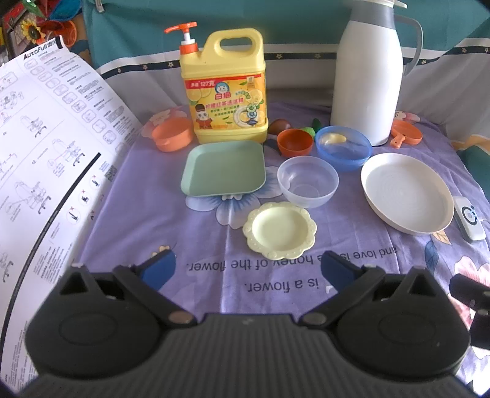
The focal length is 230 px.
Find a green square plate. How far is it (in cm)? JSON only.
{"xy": [224, 168], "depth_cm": 41.1}
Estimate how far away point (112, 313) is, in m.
0.054
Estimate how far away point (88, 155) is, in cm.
42.5
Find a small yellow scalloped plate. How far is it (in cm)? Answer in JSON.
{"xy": [280, 230], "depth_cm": 31.1}
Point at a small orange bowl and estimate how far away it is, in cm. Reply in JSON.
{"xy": [294, 142], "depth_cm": 41.7}
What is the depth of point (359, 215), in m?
0.314
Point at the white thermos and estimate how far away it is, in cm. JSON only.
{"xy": [367, 73], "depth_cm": 33.3}
